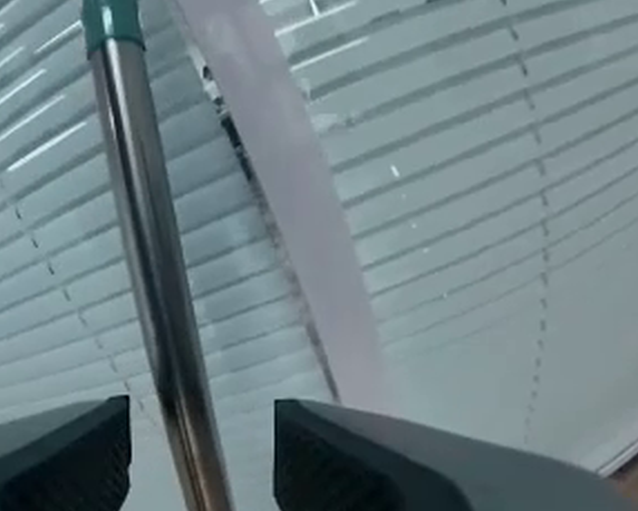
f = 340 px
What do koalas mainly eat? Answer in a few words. Eucalyptus leaves
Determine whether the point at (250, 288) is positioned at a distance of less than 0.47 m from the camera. Yes.
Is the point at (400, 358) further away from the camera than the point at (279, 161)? Yes.
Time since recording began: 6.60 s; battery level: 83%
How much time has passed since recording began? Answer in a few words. 6.60 s
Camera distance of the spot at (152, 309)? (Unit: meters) 0.108 m.
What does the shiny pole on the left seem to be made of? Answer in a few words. Shiny metal
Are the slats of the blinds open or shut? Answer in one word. Shut
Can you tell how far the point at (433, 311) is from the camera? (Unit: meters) 0.244 m.
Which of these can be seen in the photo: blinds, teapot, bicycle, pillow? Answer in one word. Blinds
